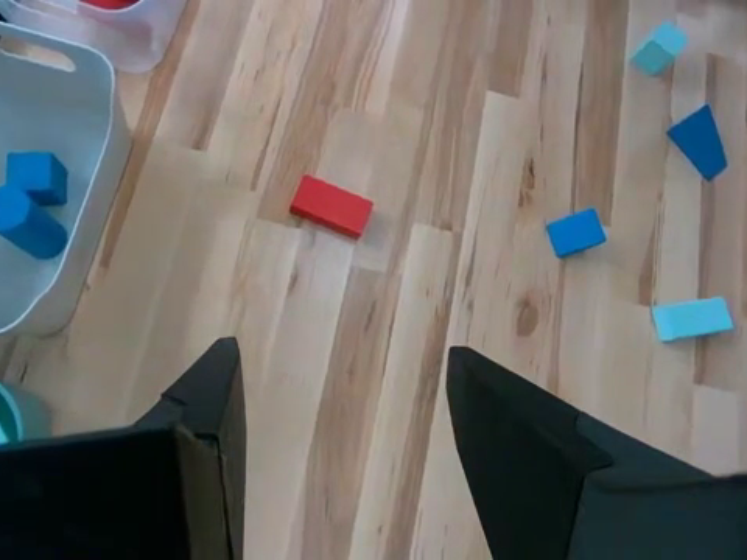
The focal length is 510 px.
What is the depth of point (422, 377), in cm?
39.1
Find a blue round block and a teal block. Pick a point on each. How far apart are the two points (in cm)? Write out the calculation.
Blue round block: pixel (14, 217), depth ~ 31.3 cm
Teal block: pixel (699, 318), depth ~ 41.9 cm
Offset in the image plane ~ 51.0 cm
Depth offset = 41.9 - 31.3 = 10.6 cm
Straight-line distance = sqrt(offset in the image plane**2 + depth offset**2) = sqrt(51.0**2 + 10.6**2) = 52.1 cm
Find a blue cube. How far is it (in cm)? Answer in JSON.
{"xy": [35, 170], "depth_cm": 35.2}
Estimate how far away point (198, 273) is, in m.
0.38
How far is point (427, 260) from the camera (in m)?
0.41
